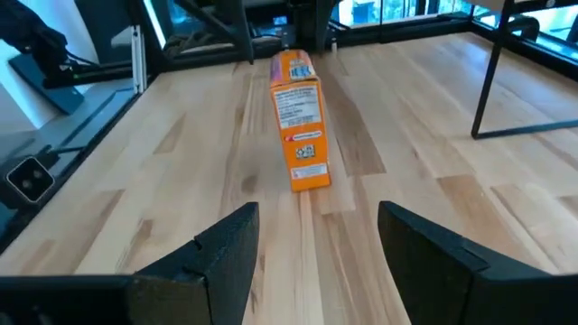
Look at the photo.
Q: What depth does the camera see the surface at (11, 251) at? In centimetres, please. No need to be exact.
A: Roughly 30 cm.
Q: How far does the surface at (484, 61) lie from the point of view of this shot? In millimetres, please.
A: Roughly 524 mm.
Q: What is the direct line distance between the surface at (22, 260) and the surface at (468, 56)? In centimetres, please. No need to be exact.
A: Roughly 72 cm.
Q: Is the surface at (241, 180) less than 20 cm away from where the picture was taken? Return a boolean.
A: False
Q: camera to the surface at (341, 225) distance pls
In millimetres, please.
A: Roughly 273 mm.
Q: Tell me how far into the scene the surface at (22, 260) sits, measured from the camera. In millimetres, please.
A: Roughly 286 mm.
